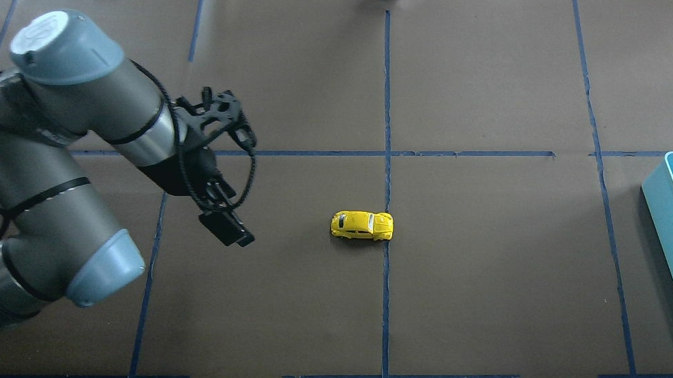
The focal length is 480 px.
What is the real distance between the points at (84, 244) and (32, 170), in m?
0.082
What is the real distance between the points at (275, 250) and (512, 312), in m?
0.417
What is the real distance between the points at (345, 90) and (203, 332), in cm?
51.4
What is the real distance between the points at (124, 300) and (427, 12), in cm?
80.7
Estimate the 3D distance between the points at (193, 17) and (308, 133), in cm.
38.0
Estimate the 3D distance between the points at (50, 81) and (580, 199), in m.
0.782
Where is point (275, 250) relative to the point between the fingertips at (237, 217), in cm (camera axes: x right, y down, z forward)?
1.6, 6.0, 14.5
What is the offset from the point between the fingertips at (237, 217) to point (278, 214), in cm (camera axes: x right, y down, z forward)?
1.6, -0.3, 17.1
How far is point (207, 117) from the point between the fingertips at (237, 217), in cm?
18.3
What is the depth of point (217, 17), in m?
0.995
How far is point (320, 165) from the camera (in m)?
0.891
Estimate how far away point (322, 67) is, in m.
0.968
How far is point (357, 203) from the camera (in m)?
0.859
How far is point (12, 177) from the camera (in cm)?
43.6
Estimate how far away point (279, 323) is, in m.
0.788
